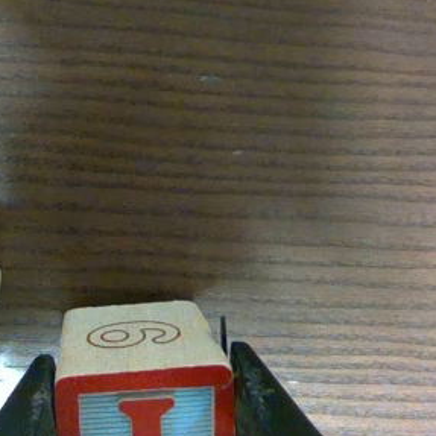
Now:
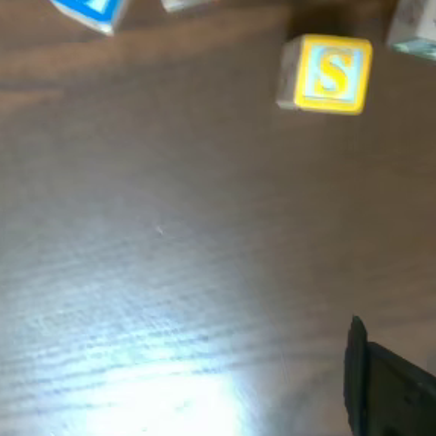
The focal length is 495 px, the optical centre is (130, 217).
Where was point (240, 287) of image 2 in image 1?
out of view
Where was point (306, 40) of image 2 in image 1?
out of view
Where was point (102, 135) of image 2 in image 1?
out of view
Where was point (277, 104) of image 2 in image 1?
out of view
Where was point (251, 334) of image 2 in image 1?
out of view
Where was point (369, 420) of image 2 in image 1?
on the gripper
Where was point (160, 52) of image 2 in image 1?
out of view
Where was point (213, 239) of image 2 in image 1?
out of view
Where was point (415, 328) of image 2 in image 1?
out of view
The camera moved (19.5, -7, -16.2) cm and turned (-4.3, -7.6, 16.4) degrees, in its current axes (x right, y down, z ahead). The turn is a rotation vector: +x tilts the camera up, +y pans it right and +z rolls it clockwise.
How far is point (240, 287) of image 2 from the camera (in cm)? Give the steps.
Match in image 1: out of view, so can't triangulate
Estimated depth ≈ 26.5 cm
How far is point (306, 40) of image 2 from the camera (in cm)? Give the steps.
Match in image 1: out of view, so can't triangulate
Estimated depth ≈ 20.9 cm
